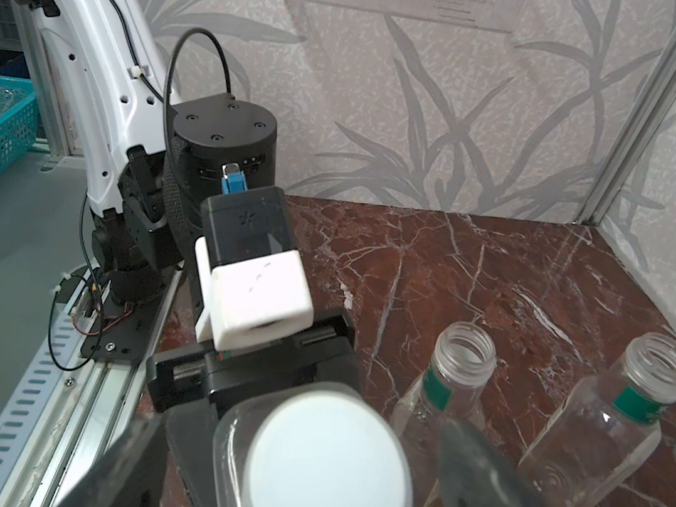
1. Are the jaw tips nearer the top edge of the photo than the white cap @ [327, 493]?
Yes.
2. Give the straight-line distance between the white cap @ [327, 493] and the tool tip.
It measures 0.012 meters.
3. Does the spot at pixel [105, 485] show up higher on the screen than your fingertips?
No.
